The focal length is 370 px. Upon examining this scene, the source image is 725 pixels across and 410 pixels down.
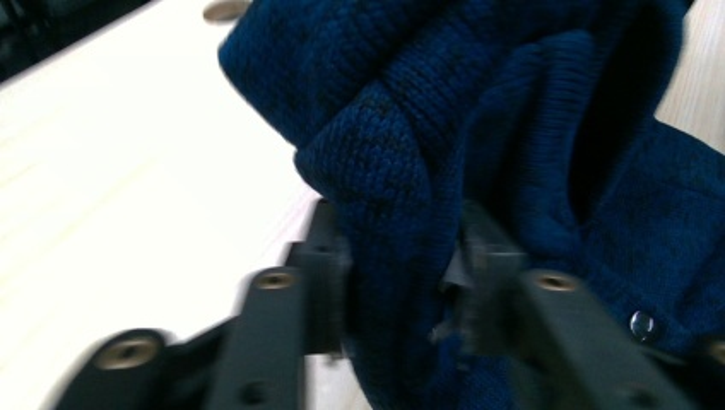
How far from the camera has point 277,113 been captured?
3.45 inches

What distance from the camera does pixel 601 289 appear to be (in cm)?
16.6

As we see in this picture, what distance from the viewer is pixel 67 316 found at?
0.603 ft

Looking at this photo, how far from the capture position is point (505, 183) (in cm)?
10.3

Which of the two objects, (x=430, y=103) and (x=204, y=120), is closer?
(x=430, y=103)

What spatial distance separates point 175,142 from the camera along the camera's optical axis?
0.831 feet

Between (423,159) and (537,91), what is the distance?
36mm

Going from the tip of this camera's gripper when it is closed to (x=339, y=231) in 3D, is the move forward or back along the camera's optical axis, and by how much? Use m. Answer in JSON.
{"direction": "back", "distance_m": 0.027}

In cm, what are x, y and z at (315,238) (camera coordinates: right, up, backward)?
(-1.1, -0.7, -8.4)

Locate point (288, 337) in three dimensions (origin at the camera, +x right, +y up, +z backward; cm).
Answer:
(-1.1, -2.0, -5.6)

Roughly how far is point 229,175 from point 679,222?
254 millimetres

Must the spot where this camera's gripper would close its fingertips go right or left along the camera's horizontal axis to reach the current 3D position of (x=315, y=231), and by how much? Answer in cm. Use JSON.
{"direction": "left", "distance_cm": 2.1}

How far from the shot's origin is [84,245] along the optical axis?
20.8 centimetres

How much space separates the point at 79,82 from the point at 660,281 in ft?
1.38

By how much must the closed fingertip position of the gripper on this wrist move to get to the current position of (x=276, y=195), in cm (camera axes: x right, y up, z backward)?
(-6.1, 1.3, -10.7)

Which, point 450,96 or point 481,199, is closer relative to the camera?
point 450,96

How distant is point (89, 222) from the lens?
0.713 feet

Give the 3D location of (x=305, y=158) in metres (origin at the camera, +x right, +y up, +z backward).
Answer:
(-0.013, 0.011, -0.082)

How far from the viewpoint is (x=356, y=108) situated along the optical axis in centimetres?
7.3

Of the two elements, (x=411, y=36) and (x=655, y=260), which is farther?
(x=655, y=260)

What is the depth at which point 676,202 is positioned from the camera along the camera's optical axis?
19.9cm

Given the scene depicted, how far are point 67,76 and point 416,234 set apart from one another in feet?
1.20

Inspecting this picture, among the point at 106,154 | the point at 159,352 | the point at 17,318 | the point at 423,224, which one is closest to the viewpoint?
the point at 159,352

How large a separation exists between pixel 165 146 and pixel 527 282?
0.829 feet

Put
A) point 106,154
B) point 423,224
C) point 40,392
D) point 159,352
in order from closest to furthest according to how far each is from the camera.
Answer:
point 159,352 < point 423,224 < point 40,392 < point 106,154

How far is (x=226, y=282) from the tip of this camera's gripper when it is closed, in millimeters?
115

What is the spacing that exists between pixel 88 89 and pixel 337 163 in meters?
0.32
